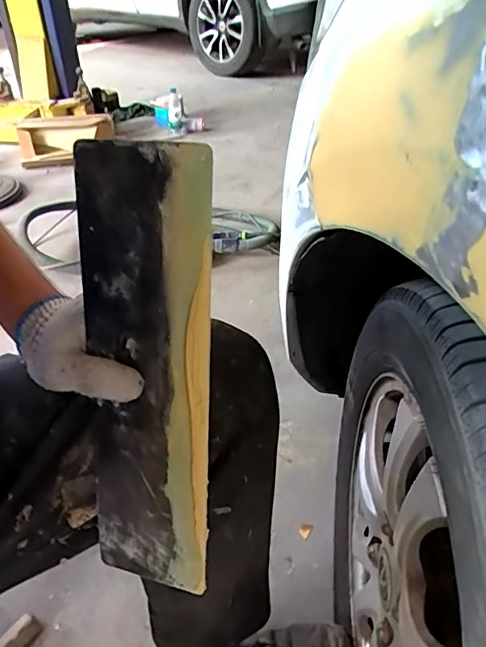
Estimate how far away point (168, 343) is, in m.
0.322
